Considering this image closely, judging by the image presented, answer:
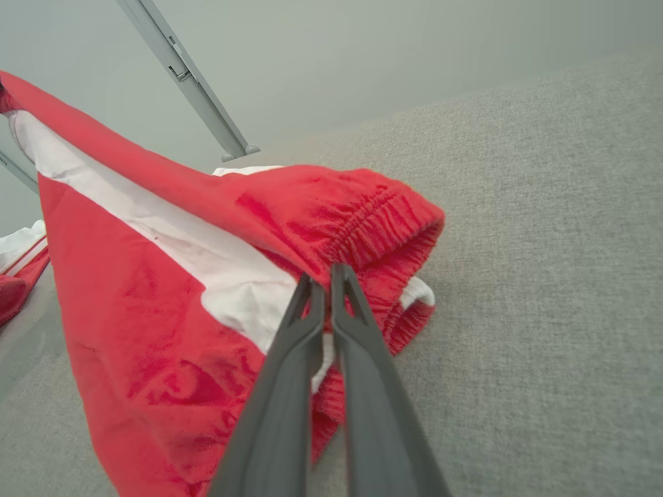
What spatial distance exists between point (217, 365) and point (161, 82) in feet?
2.39

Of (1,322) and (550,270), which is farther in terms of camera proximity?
(1,322)

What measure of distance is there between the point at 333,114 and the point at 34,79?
71.9 centimetres

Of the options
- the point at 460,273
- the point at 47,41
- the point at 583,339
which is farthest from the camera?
the point at 47,41

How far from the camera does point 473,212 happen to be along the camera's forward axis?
6.64 inches

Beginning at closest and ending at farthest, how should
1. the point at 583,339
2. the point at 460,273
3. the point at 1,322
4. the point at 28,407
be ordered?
the point at 583,339 → the point at 460,273 → the point at 28,407 → the point at 1,322

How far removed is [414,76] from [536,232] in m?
0.46

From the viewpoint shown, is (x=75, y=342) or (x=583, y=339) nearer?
(x=583, y=339)

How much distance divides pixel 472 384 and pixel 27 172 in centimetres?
141.1

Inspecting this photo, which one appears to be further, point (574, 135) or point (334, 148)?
point (334, 148)

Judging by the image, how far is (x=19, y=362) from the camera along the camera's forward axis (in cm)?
26.9

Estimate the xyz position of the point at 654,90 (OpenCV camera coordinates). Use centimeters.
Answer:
(16.9, -8.3, 17.7)

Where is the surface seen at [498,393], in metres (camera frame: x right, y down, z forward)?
(0.054, 0.047, 0.113)

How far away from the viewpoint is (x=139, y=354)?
0.462ft

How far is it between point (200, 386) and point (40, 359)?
0.732ft

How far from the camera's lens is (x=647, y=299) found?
0.11 metres

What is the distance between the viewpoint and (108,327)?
14.9 cm

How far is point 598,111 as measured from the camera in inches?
7.17

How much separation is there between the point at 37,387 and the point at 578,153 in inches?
14.51

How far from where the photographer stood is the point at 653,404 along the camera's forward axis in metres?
0.09

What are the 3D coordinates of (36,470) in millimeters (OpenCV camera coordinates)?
(-168, 127, 180)

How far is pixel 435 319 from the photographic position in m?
0.14

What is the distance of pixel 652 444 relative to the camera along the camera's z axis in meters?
0.09
